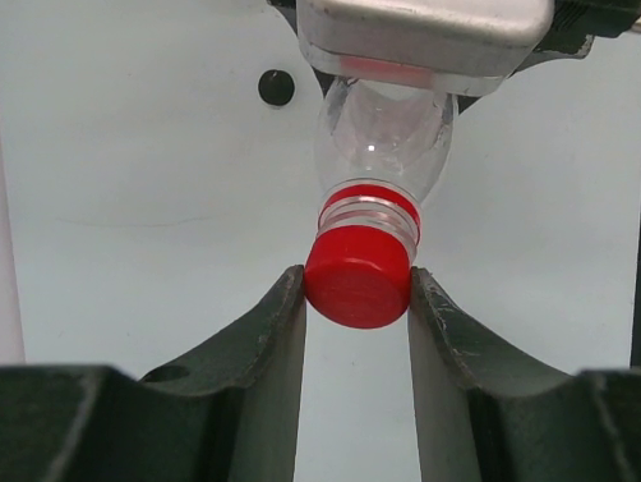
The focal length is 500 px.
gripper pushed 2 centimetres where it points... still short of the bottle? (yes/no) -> Yes
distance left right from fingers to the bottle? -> Just about 0.8 centimetres to the right.
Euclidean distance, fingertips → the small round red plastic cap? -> Looks like 1.9 centimetres.
